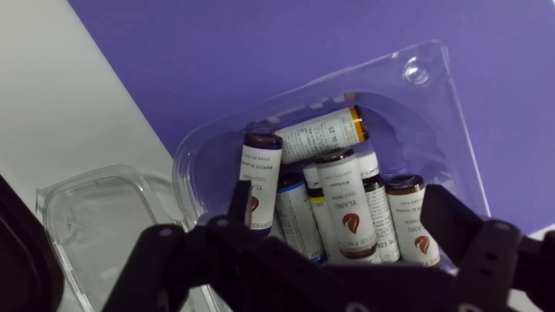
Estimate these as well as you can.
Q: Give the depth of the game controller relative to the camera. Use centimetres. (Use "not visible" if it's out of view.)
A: not visible
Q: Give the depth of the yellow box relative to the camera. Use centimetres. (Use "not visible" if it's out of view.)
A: not visible
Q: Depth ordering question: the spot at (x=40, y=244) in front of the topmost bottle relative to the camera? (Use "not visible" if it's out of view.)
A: No.
